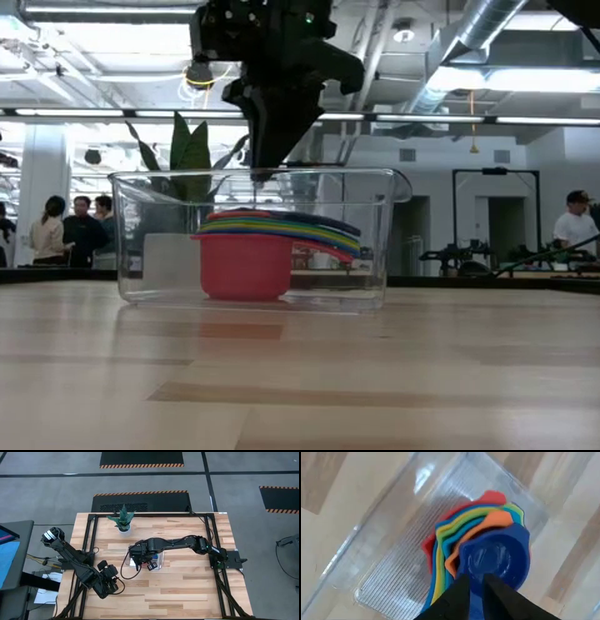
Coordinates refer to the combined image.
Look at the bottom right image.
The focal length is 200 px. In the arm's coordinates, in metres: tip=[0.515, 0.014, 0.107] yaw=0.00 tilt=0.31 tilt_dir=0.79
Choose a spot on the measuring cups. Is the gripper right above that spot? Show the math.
Measuring cups: pixel (485, 547)
Going straight down, the gripper lands at: (462, 568)
Offset right in the image: about 0.018 m
Offset up in the image: about 0.014 m
Image right, in the arm's axes = (cos(yaw), sin(yaw)) = (cos(0.00), sin(0.00)) = (1.000, 0.000)
Image up, in the arm's axes = (-sin(yaw), cos(yaw)) = (0.000, 1.000)
Move = offset right * image right + offset up * image up = 0.018 * (1.000, 0.000) + 0.014 * (0.000, 1.000) = (0.018, 0.014) m
Goal = tip + move = (0.515, 0.014) + (0.018, 0.014) = (0.533, 0.028) m
Length of the move = sqrt(0.018^2 + 0.014^2) = 0.023 m
Lined up (within 0.02 m)? 0.023 >= 0.02, so no
